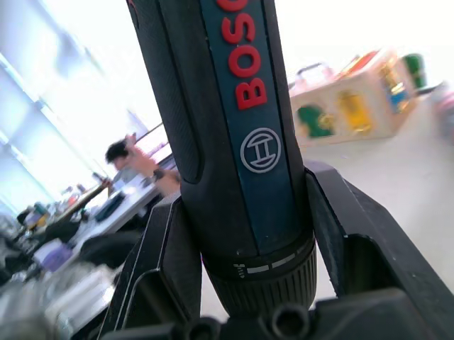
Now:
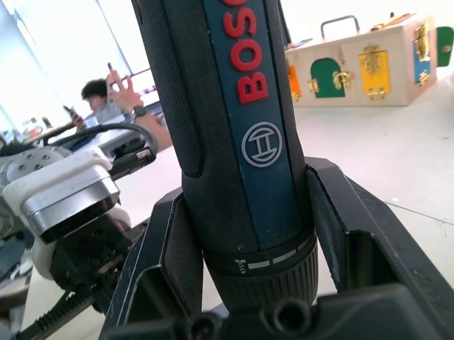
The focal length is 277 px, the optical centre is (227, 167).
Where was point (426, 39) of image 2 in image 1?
[395, 72]
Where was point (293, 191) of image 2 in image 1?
on the gripper
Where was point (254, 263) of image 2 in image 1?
moved
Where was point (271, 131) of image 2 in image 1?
moved
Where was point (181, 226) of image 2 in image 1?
on the gripper
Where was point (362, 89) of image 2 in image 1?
[348, 127]
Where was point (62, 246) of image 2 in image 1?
out of view
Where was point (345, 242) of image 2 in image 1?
on the gripper
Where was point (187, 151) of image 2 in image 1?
on the gripper
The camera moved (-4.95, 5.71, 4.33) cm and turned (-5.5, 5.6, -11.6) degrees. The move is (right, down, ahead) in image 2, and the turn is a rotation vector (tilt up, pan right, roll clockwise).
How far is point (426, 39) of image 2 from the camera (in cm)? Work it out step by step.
In image 1: (395, 72)
Lens distortion: small
Corrected for the turn = (395, 72) rotated by (5.5, -5.6, 11.6) degrees = (382, 80)
Parallax in x = 382 − 426 = -44 px
Pixels from centre = 382 − 227 = 155 px
Depth = (focal length × move right − pixels from centre × move ahead) / parallax = (277 × (-4.95) − 155 × 4.33) / (-44) = (-1371.15 − 671.15) / (-44) = -2042.3 / (-44) = 46.4 cm
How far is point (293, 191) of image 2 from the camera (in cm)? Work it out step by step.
In image 1: it moves with the camera, so can't triangulate
Estimated depth ≈ 7.7 cm
